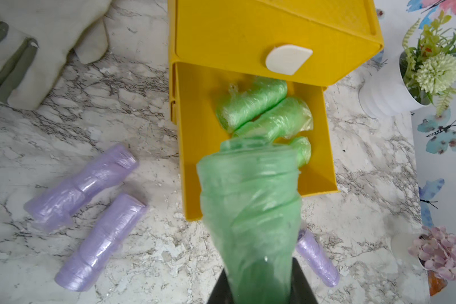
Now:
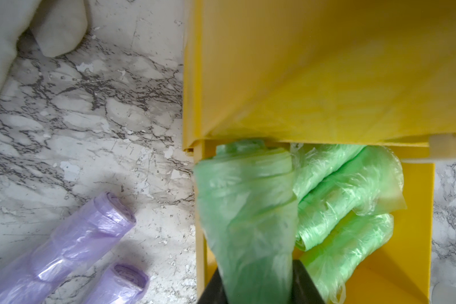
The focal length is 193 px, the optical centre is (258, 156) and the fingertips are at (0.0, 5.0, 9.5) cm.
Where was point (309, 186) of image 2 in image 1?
[247, 116]
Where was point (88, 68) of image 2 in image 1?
[107, 71]
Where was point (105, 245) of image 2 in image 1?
[120, 173]
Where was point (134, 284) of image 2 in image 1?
[140, 203]
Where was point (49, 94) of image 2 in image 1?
[82, 85]
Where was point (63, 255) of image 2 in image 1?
[94, 175]
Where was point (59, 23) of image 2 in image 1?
[92, 44]
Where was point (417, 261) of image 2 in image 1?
[326, 165]
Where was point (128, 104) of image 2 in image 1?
[133, 92]
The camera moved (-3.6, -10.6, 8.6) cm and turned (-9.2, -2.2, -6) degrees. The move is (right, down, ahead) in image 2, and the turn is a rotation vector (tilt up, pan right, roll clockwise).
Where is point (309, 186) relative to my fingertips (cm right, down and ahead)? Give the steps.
Same point in image 1: (247, 116)
Lens distortion: small
Without the rotation = (247, 116) rotated by (9.2, 2.2, 6) degrees = (260, 82)
Shift in y = 82 - 186 = -104 px
Pixels from centre = 82 - 156 = -74 px
Depth = (focal length · move down - pixels from centre · move ahead) / shift = (193 · (-10.6) - (-74) · 8.6) / (-104) = (-2045.8 - (-636.4)) / (-104) = -1409.4 / (-104) = 13.6 cm
Right of the camera = (x - centre x) · depth / focal length = (309 - 258) · 13.6 / 193 = 3.6 cm
Down from the camera = (y - centre y) · depth / focal length = (186 - 156) · 13.6 / 193 = 2.1 cm
From the fingertips = (right, down, depth) - fingertips = (3.6, 2.1, 13.6) - (0.0, 5.0, 9.5) = (3.6, -2.9, 4.1) cm
If I closed now, would that point be between the fingertips? no
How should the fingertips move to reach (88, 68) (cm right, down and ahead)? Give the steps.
Same point in image 1: (107, 71)
Lens distortion: small, but non-square pixels can throw off triangulation
Estimated depth ≈ 17.8 cm
Right of the camera ≈ -15.7 cm
Down from the camera ≈ -7.6 cm
From the fingertips = (right, down, depth) - fingertips = (-15.7, -7.6, 17.8) - (0.0, 5.0, 9.5) = (-15.7, -12.6, 8.3) cm
If I closed now, would that point be between the fingertips? no
